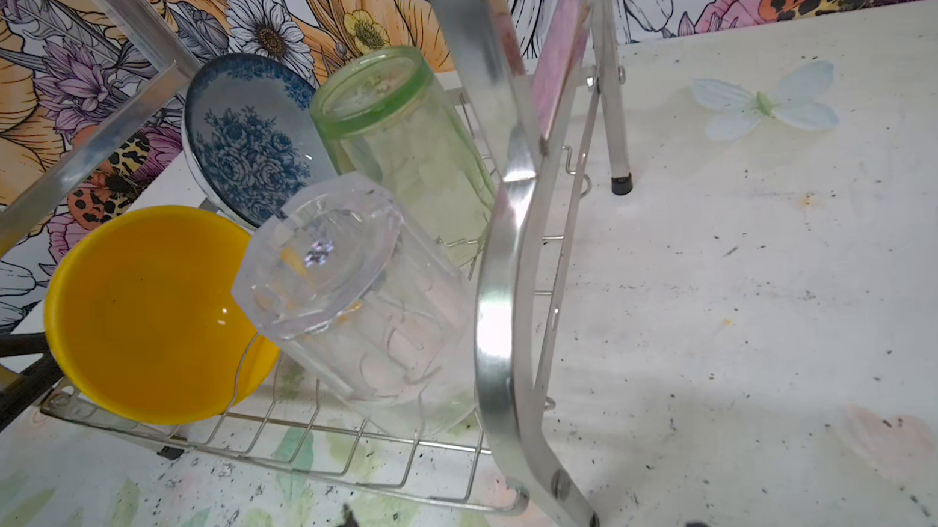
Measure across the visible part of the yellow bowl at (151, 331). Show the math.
True size ~ 10.8 cm
Edge pixels: (142, 209), (156, 423)
Size in the image = sqrt((156 - 142)**2 + (423 - 209)**2) = 214 px
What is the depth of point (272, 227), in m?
0.161
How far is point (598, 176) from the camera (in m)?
0.332
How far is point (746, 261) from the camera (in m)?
0.255
